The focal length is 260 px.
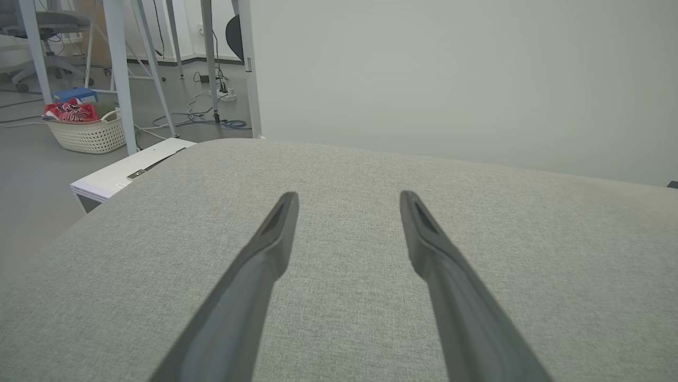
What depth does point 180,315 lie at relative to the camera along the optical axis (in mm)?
199

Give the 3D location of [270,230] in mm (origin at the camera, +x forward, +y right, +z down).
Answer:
(83, -22, 16)

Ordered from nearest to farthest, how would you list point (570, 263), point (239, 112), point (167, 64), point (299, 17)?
point (570, 263)
point (299, 17)
point (239, 112)
point (167, 64)

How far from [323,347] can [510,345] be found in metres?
0.166

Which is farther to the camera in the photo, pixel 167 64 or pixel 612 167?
pixel 167 64

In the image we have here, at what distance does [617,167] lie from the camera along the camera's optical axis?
0.626 m

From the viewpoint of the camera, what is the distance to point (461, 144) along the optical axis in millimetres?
668

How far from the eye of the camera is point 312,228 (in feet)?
0.918

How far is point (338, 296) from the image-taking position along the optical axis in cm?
21.8

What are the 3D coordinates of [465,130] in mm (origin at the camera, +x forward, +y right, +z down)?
(646, 320, -131)

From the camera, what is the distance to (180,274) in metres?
0.228

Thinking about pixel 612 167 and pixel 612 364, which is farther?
pixel 612 167

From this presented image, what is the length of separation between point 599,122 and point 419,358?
731 mm

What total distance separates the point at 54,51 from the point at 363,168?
328.6 cm

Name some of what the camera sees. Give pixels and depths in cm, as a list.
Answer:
- woven basket (90, 135): 104.3 cm

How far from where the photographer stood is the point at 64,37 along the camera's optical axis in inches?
85.30

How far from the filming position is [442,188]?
358 millimetres

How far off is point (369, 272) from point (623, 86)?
72.2 centimetres
